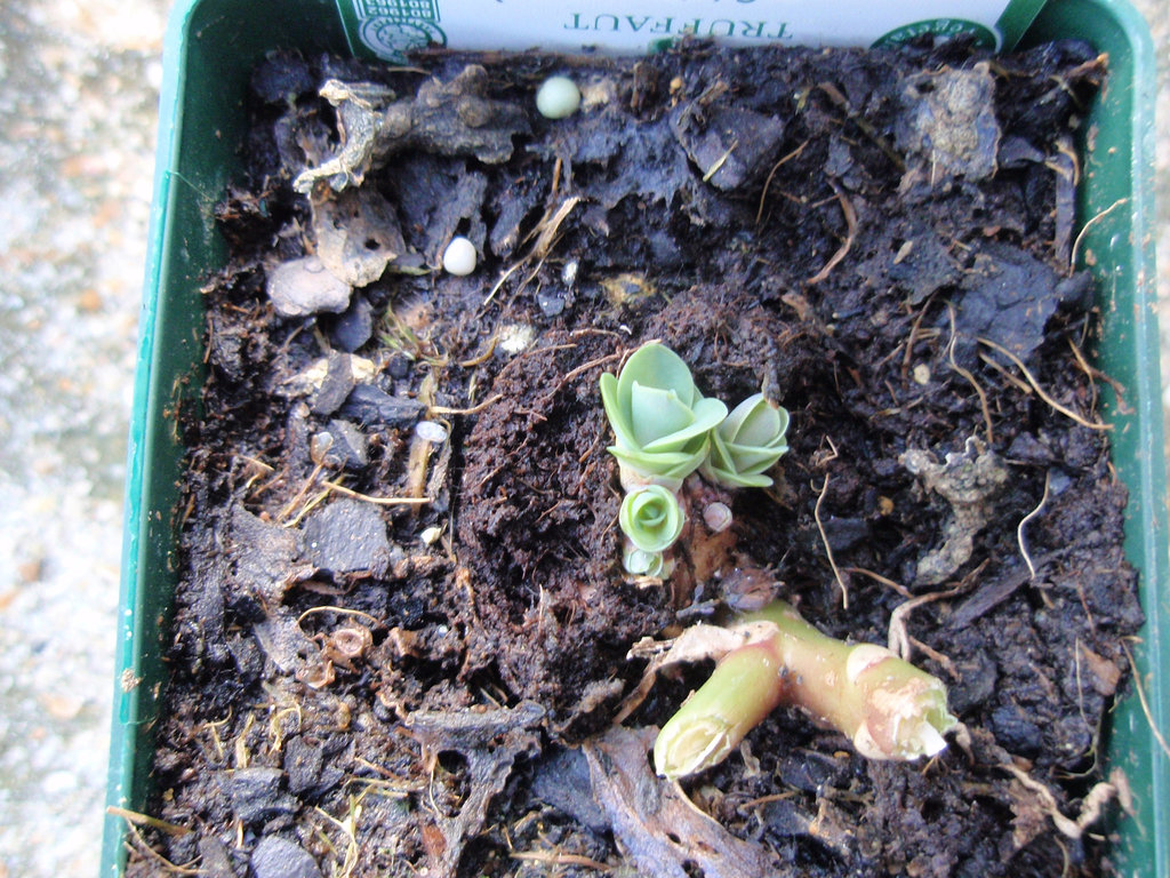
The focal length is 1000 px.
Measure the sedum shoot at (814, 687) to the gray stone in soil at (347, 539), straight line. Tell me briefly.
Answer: Around 4.6cm.
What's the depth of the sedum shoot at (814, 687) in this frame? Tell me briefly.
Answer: Depth: 8.8cm.
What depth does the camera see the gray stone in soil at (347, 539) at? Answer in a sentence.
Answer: I'd say 9.8cm.
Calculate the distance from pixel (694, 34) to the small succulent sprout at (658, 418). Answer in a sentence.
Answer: I'd say 4.3cm.
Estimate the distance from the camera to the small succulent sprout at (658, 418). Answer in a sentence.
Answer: It's 9.0cm away.
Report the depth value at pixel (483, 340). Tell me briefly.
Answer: Roughly 10.4cm from the viewpoint.
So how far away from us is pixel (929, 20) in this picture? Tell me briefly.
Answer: Approximately 10.2cm.
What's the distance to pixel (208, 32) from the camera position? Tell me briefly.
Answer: 10.1cm, roughly.
